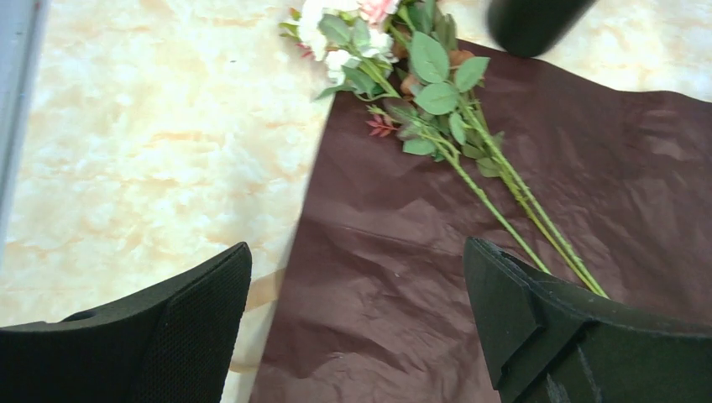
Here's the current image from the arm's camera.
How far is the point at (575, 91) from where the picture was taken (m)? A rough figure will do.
About 0.45 m
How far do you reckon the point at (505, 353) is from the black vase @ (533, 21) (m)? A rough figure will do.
About 0.41 m
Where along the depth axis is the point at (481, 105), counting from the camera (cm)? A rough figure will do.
About 43 cm
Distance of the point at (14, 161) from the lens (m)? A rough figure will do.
About 0.36 m
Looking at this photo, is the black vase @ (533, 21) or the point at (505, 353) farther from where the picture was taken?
The black vase @ (533, 21)
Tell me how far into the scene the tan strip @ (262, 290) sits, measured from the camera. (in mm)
About 355 mm
